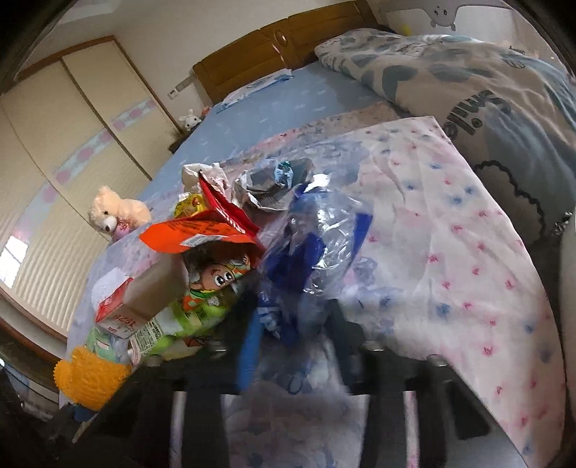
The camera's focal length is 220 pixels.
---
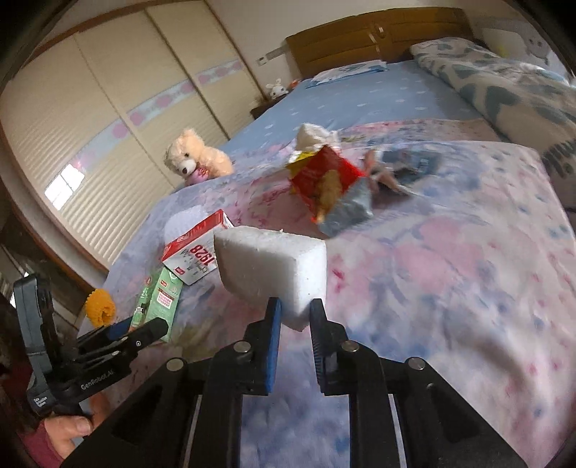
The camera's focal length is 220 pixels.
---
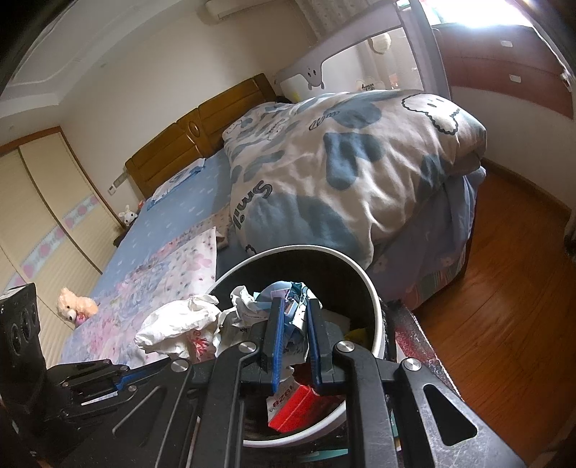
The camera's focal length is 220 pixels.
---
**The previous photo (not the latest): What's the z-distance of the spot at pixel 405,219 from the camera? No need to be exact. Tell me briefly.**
Looks like 17 centimeters.

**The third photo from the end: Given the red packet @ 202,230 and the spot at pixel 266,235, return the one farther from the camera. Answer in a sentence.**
It would be the spot at pixel 266,235.

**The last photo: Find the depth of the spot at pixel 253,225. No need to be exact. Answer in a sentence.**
The camera is 40 centimeters from the spot at pixel 253,225.

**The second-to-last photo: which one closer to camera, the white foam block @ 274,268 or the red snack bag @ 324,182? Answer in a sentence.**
The white foam block is closer to the camera.

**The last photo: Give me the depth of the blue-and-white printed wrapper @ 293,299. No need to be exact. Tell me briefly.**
13 centimeters.

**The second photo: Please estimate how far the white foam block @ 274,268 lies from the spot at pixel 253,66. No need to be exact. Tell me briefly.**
Roughly 271 centimeters in a straight line.

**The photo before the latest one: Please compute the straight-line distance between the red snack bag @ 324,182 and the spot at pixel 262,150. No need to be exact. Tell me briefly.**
Approximately 57 centimeters.

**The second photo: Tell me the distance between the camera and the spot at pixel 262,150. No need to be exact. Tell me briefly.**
Roughly 67 centimeters from the viewpoint.

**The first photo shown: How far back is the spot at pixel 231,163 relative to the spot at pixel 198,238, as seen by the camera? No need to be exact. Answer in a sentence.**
It's 44 centimeters farther away.

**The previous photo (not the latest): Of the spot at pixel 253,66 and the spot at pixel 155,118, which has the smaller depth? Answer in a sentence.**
The spot at pixel 155,118 is the nearer one.

